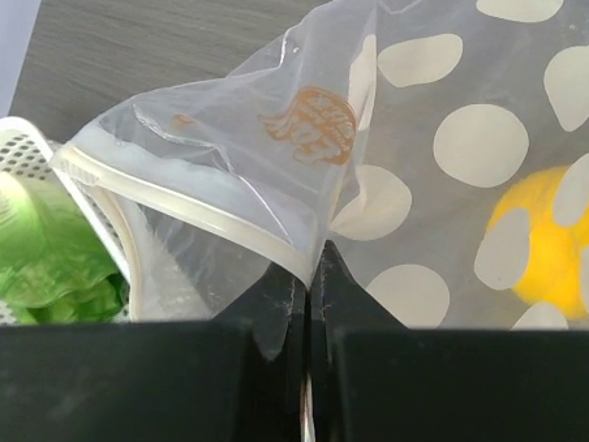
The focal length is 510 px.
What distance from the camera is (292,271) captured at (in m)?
0.112

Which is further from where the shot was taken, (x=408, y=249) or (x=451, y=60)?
(x=451, y=60)

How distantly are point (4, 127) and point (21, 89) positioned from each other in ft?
0.541

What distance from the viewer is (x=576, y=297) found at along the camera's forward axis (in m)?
0.252

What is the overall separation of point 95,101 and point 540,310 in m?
0.469

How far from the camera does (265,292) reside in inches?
3.91

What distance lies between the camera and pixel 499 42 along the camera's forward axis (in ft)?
1.013

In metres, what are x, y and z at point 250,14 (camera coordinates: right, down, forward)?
(-0.038, -0.179, 0.434)

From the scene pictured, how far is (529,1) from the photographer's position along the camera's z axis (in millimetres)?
303

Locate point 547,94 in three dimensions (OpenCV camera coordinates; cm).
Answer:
(15.2, -7.5, 29.2)

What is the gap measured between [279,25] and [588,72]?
0.241 m

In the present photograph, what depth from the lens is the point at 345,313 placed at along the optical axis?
0.289ft

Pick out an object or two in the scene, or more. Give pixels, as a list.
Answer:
- zip-top bag [424, 136]

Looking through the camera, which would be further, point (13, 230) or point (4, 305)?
point (4, 305)

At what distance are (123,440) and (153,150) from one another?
0.134 m

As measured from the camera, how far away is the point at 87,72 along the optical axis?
1.793 feet

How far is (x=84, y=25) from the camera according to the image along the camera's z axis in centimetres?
55.3

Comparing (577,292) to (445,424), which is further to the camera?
(577,292)
